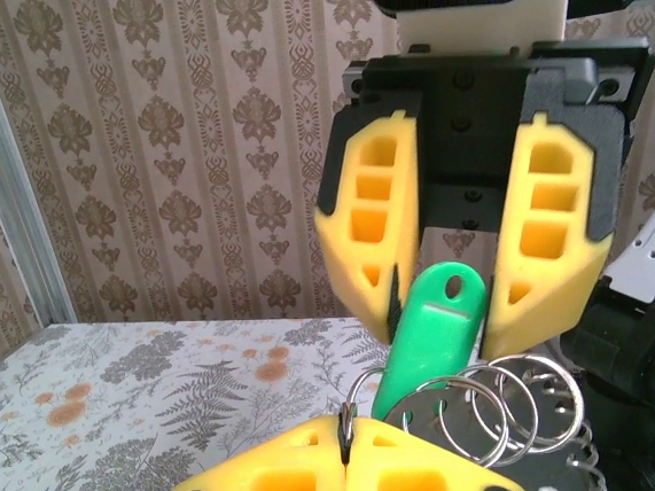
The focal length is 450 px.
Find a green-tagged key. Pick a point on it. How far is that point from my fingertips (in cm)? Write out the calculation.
Where the fingertips would meet: at (345, 439), depth ≈ 9.4 cm
Green-tagged key: at (443, 312), depth ≈ 11.0 cm
Ahead = object depth - fingertip depth = 11.0 - 9.4 = 1.6 cm
Right of the fingertips ≈ 2.4 cm
Down from the fingertips ≈ -2.5 cm
Total distance = √(ahead² + right² + down²) = √(1.6² + 2.4² + (-2.5)²) = 3.8 cm
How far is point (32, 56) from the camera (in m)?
0.614
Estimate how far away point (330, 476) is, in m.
0.068
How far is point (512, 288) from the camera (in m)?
0.110
